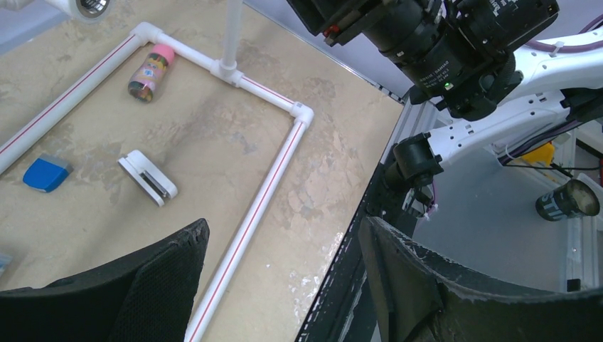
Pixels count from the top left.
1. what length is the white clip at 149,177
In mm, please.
~99 mm
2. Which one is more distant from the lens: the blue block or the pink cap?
The pink cap
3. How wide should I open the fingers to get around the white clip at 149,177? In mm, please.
~37 mm
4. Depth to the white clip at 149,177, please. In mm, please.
~501 mm
